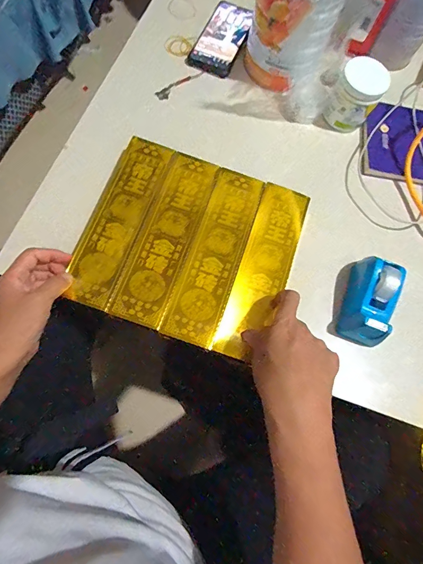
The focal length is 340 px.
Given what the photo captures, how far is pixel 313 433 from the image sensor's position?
0.960ft

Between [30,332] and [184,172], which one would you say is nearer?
[30,332]

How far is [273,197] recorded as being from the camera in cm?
48.0

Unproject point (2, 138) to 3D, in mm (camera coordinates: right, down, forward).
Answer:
(-617, -424, 1007)

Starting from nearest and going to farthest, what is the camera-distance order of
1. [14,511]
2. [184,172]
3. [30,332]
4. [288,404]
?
[14,511] < [288,404] < [30,332] < [184,172]

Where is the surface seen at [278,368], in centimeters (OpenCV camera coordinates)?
(6.3, 8.1, 31.8)

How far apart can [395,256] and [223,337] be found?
29.2cm

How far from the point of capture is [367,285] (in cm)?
44.7

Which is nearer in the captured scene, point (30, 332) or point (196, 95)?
point (30, 332)

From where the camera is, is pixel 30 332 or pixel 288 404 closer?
pixel 288 404

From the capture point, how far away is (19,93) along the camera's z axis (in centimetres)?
98.5

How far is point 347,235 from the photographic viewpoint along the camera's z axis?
51.8cm

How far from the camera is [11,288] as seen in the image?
36.9 centimetres

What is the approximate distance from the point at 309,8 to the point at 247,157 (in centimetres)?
20.5

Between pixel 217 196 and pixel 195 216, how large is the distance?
0.045 metres

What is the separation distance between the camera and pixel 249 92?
1.921 ft

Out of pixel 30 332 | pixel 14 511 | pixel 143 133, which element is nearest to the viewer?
pixel 14 511

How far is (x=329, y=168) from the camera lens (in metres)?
0.554

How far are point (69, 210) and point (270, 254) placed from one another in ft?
1.018

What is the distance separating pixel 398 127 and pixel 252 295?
0.408 metres

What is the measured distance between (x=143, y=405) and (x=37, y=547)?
66.2cm

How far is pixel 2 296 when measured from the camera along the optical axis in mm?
366

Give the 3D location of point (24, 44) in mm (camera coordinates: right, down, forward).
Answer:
(-512, -649, 930)
